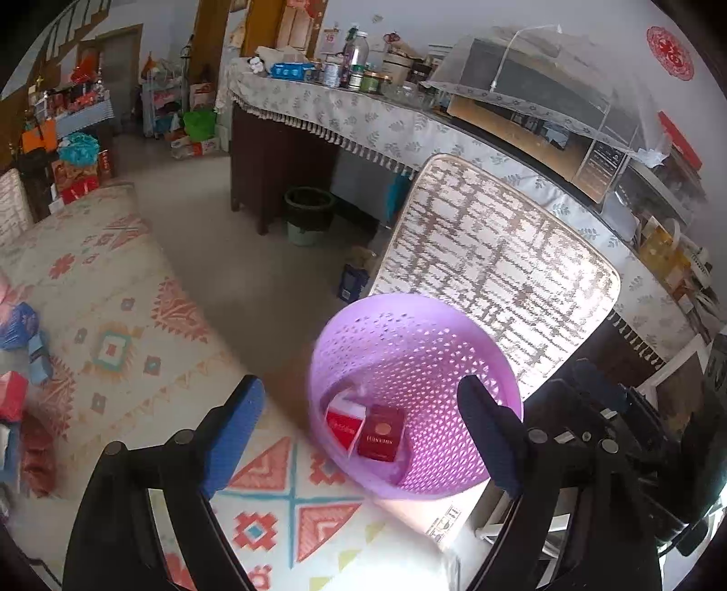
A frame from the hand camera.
whats closer to the camera point x=180, y=186 or point x=454, y=201

point x=454, y=201

Could you tell me how far apart point x=180, y=186 and point x=387, y=364 really are?

223.9 centimeters

How far off is point x=454, y=201 from point x=216, y=185?

203.4 centimeters

What's the range from the camera to point x=387, y=364?

38.7 centimeters

